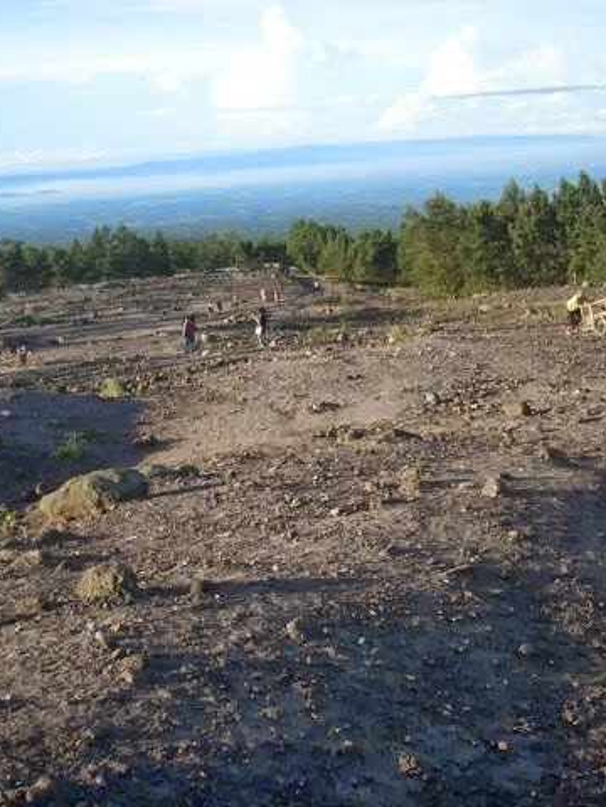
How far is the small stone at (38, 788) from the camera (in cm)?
503.5
